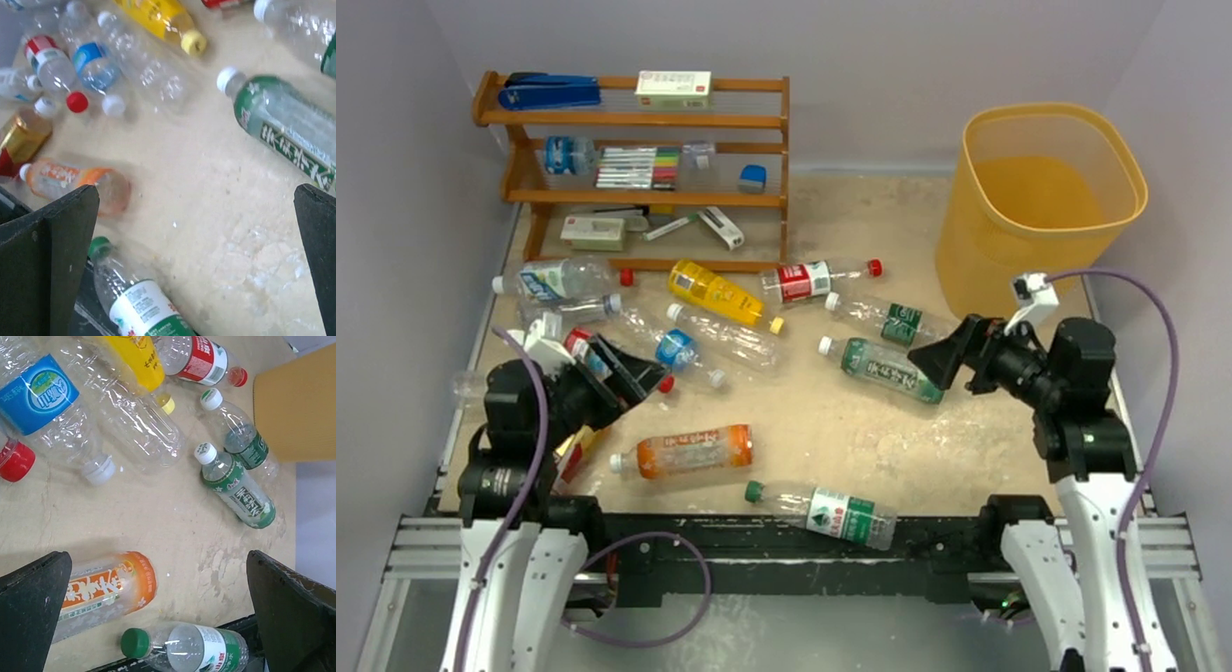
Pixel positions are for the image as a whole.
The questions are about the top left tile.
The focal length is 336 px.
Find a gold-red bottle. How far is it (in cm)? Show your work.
Pixel: (16, 143)
Opposite edges: (3, 126), (34, 154)
Size in pixels = √((34 - 3)² + (154 - 126)²) = 42 px
Physical size ≈ 6.9 cm
Distance from the camera = focal length × physical size / size in pixels = 336 × 6.9 / 42 = 55.2 cm
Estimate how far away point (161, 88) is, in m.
0.442
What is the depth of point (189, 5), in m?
0.480
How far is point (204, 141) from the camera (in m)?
0.420
